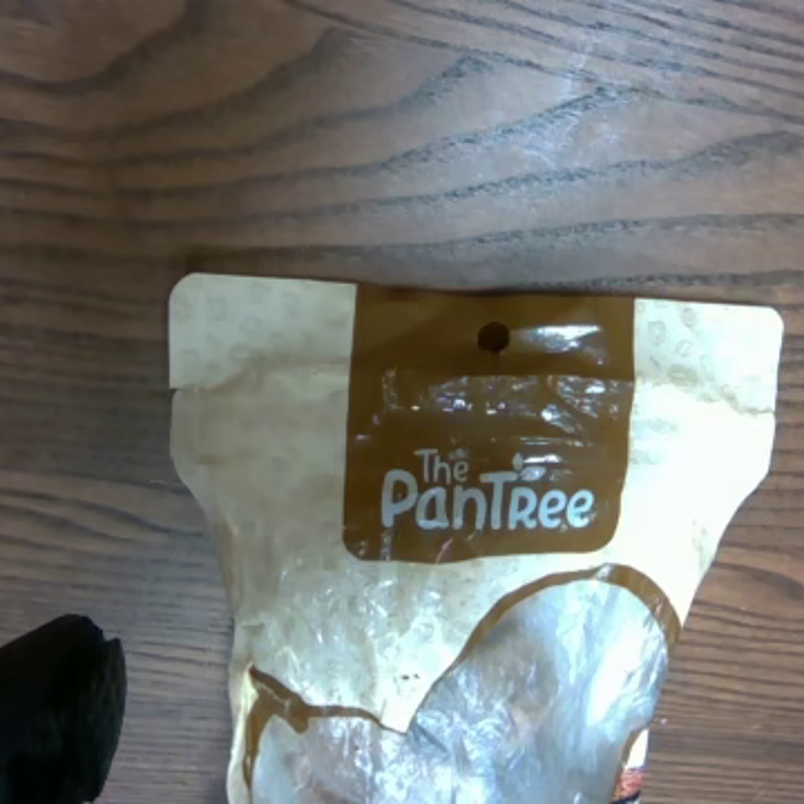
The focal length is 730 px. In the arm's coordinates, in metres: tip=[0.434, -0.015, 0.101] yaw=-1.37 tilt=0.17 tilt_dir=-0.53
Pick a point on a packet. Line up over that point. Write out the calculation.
Packet: pixel (470, 461)
Where the gripper would land: (412, 438)
Gap right in the picture ≈ 0.013 m
Gap up in the picture ≈ -0.006 m
Picture right, in the arm's axes = (cos(yaw), sin(yaw)) = (cos(-1.37), sin(-1.37)) = (0.199, -0.980)
Picture up, in the arm's axes = (-sin(yaw), cos(yaw)) = (0.980, 0.199)
Move = gap right × picture right + gap up × picture up = 0.013 × (0.199, -0.980) + (-0.006) × (0.980, 0.199) = (-0.003, -0.014) m
Target = tip + move = (0.434, -0.015) + (-0.003, -0.014) = (0.431, -0.029) m
Length of the move = √((-0.003)² + (-0.014)²) = 0.014 m
Lined up to begin with (within 0.02 m)? 0.014 < 0.02, so yes
